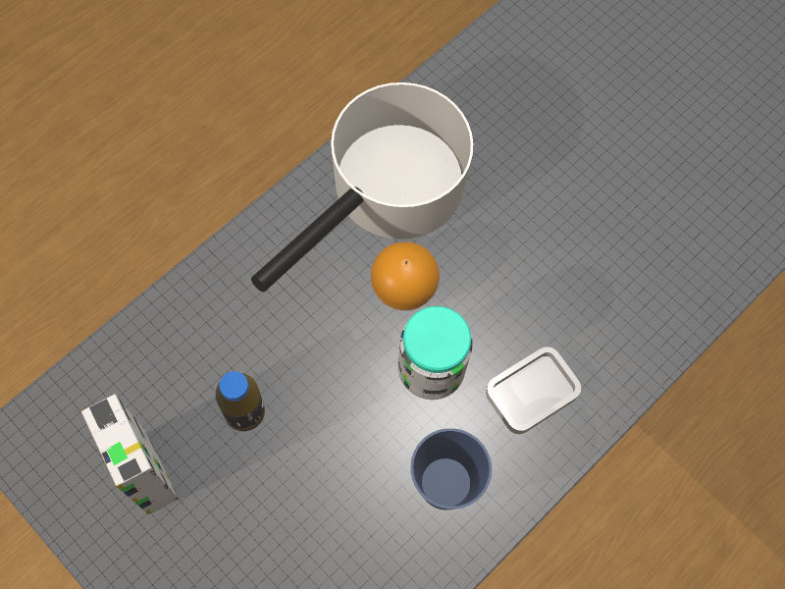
<question>Which lies at a shorter distance from the camera: the bottle at (239,401) or the pot at (391,166)?</question>
<answer>the bottle</answer>
<question>Does the camera see the spot at pixel (331,51) from a shorter distance than the jar at (434,352)? Yes or no?</question>
<answer>no</answer>
<question>What distance separates the cup at (450,468) from the camera? No need to be exact.</question>
<answer>around 1.2m</answer>
